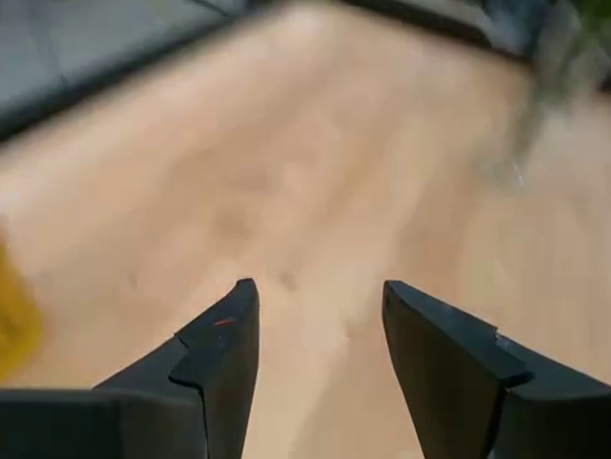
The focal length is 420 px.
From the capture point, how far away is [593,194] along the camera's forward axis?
1.462 feet

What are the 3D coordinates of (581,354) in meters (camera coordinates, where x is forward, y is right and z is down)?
(0.298, 0.191, 0.087)

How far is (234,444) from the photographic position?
0.078m

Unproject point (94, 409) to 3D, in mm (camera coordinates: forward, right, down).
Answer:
(33, -18, 15)

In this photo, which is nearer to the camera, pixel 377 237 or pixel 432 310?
pixel 432 310

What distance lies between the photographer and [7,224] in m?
0.277

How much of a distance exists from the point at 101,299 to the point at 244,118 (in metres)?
0.239

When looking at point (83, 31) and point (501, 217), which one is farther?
point (83, 31)

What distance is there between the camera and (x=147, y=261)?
28.0cm

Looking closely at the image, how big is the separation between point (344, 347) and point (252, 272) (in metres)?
0.080

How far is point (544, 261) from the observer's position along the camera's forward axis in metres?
0.358

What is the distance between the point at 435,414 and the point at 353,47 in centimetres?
59.9

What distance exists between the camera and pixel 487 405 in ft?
0.205

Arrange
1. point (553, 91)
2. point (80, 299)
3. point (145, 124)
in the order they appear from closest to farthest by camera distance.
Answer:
point (80, 299)
point (553, 91)
point (145, 124)

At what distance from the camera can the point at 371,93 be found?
1.676 ft

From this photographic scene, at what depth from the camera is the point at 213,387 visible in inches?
2.47

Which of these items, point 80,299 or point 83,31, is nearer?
point 80,299

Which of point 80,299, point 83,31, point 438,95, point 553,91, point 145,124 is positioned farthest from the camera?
point 83,31

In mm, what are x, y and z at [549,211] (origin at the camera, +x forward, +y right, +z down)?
(409, 231, -17)

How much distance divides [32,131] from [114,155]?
7.2 centimetres

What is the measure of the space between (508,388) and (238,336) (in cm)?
4.5

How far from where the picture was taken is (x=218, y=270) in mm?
286
